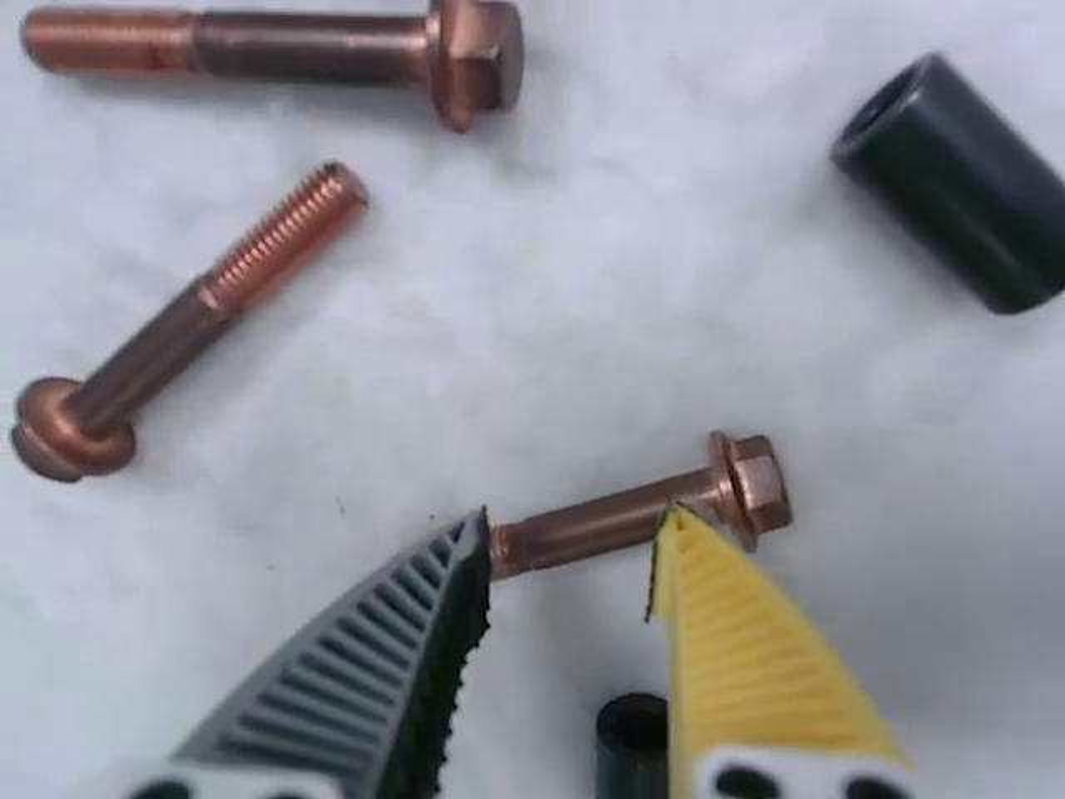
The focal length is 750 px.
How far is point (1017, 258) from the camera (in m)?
0.097
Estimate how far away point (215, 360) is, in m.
0.124
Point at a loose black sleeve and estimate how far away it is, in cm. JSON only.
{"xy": [957, 185], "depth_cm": 9.5}
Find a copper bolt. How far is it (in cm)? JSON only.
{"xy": [641, 508], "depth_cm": 12.2}
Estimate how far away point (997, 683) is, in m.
0.132
